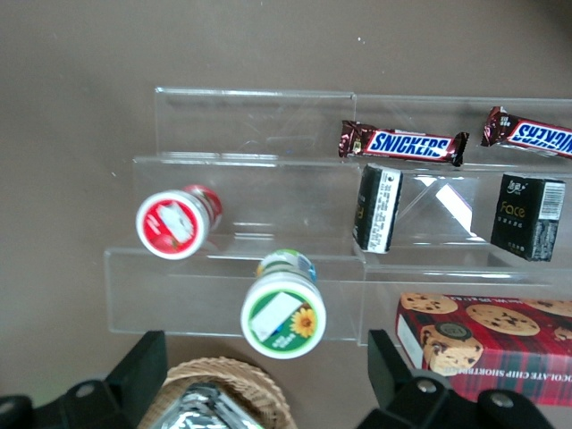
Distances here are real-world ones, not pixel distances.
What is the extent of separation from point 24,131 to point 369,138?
42.8cm

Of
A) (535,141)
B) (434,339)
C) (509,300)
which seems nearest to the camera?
(434,339)

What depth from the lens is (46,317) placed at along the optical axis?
0.47 m

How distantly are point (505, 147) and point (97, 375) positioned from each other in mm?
631

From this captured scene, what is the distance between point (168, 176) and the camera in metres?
0.44

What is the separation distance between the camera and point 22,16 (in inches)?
16.11

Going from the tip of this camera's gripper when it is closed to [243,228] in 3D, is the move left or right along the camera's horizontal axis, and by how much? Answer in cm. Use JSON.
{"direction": "left", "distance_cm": 5.1}

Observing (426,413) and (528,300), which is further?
(528,300)

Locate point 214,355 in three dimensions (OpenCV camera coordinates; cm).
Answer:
(-10.6, 19.7, 48.2)

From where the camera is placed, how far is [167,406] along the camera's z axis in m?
0.43

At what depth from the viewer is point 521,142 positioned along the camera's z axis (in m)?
0.39

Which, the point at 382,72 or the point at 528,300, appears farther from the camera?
the point at 382,72

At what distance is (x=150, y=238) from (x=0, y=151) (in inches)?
12.59

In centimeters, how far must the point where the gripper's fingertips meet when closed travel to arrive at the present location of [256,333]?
7.3

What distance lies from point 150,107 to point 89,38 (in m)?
0.11

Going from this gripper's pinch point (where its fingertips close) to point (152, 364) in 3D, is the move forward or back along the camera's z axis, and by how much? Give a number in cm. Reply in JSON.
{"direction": "back", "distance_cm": 3.0}

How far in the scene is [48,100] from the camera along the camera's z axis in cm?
42.5

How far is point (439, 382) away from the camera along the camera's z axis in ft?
0.32

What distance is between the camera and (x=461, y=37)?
1.338 ft

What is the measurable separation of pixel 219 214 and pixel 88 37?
28.2 cm

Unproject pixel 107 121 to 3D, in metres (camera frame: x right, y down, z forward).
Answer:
(-0.229, -0.117, 0.429)

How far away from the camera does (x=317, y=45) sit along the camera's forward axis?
41.1 cm

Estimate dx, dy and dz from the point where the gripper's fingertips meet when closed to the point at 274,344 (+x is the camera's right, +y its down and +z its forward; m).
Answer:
(0.000, 0.031, 0.069)

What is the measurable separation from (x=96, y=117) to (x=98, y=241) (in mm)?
161

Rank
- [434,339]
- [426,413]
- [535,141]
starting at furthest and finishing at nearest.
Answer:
1. [535,141]
2. [434,339]
3. [426,413]

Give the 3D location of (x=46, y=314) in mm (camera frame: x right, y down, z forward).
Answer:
(-339, 138, 474)
